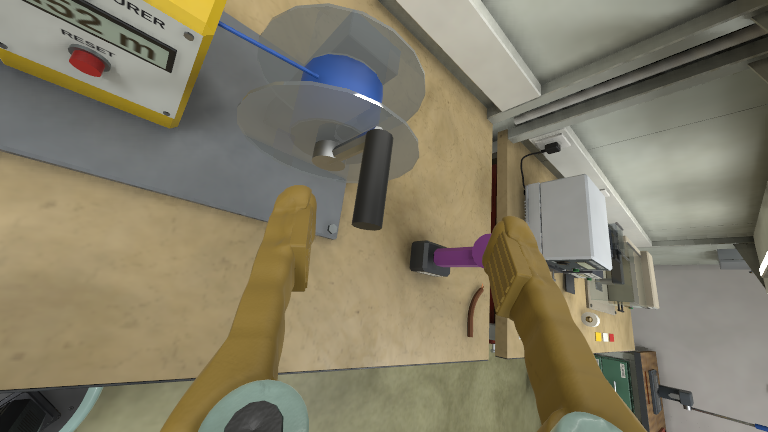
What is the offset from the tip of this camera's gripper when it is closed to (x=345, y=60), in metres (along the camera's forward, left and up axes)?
(0.122, 0.044, 0.145)

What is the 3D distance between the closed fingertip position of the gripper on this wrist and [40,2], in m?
0.266

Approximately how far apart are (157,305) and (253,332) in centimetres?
32.8

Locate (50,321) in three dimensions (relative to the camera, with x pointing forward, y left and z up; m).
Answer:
(0.256, 0.298, -0.094)

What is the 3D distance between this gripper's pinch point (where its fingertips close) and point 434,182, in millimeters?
548

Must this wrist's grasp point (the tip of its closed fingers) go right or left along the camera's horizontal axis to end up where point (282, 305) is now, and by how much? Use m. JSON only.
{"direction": "left", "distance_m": 0.037}

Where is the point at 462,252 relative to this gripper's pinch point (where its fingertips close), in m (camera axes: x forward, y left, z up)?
(0.366, -0.128, -0.058)

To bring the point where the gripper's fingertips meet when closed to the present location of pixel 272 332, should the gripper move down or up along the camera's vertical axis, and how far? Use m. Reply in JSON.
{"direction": "down", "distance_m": 0.022}

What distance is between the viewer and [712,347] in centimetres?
223.0

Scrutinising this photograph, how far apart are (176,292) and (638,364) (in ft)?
9.075

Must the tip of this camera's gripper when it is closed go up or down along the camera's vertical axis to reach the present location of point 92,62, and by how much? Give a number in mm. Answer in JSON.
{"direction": "up", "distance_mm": 122}

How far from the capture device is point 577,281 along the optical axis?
1276 millimetres

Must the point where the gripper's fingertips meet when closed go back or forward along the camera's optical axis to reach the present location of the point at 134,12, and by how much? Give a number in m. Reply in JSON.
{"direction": "forward", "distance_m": 0.044}

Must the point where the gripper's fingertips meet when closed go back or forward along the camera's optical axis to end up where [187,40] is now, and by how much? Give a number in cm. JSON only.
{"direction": "forward", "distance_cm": 6.1}

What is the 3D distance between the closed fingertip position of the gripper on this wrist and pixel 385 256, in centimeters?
40.5

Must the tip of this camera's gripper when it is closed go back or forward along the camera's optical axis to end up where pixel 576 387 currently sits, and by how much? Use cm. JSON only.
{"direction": "back", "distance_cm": 6.8}

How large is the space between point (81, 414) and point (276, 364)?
1.032 metres

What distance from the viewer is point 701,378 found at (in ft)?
7.308

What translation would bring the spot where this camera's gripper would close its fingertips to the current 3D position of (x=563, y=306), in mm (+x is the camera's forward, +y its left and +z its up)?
(-44, -48, -23)

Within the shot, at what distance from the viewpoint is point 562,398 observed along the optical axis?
0.225 ft
